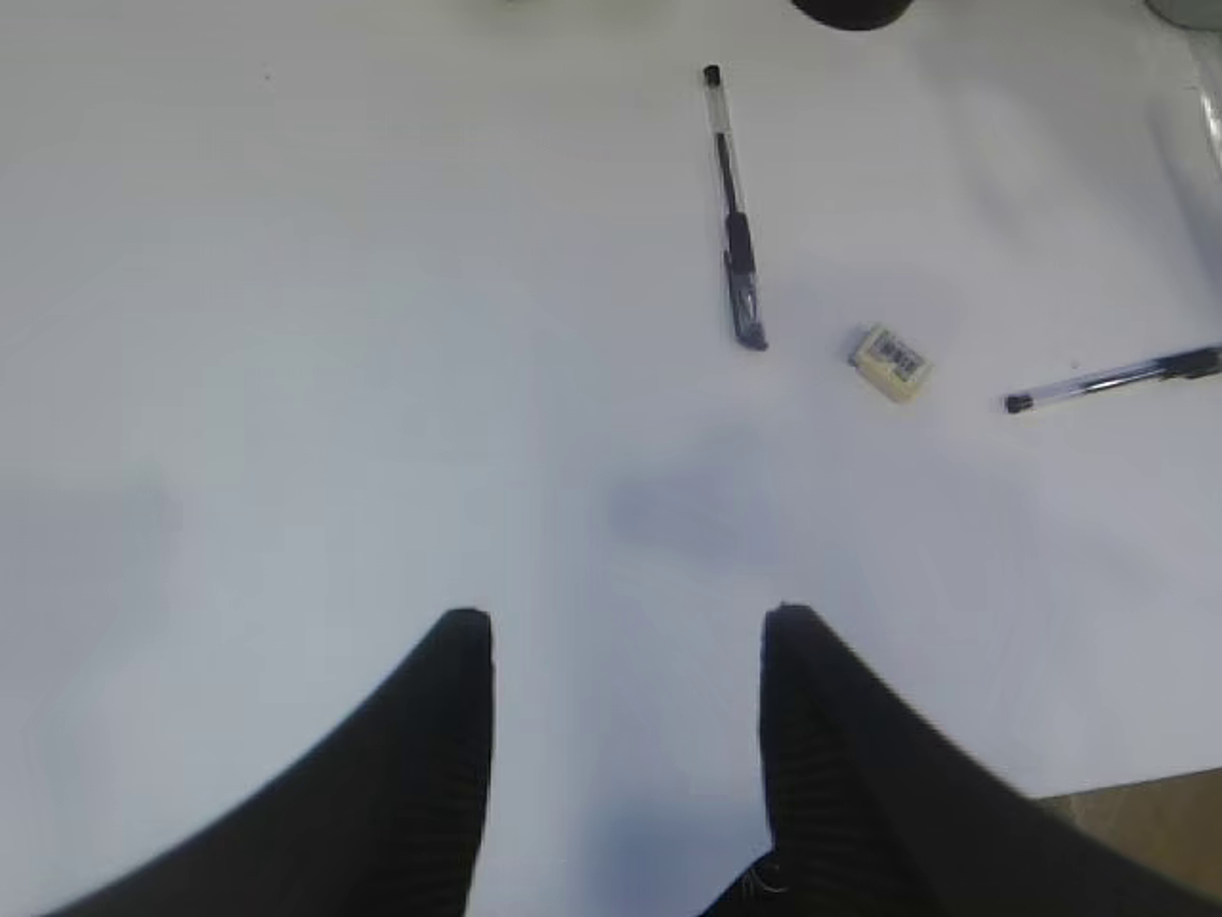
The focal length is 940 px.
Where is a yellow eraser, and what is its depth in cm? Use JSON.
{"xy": [898, 371], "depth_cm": 42.2}
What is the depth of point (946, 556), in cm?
41.2
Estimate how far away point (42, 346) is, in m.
0.38
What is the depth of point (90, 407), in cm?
37.1
